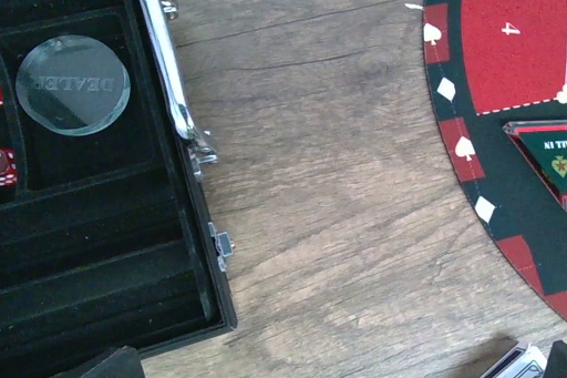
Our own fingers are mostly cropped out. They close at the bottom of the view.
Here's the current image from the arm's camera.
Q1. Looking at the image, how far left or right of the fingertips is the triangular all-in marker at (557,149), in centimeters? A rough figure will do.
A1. Right: 14cm

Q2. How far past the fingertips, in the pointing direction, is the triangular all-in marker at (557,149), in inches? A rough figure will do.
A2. 8in

